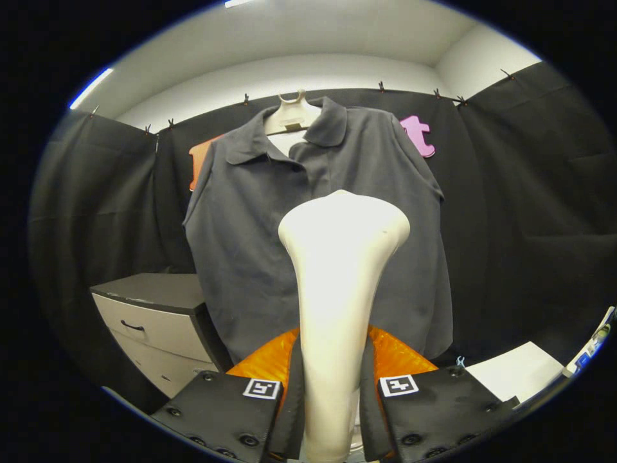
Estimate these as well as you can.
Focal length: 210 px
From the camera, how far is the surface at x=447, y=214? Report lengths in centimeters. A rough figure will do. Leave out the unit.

90

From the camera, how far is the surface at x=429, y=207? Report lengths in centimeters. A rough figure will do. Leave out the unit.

28

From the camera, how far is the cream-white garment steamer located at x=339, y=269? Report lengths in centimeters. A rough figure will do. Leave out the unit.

11

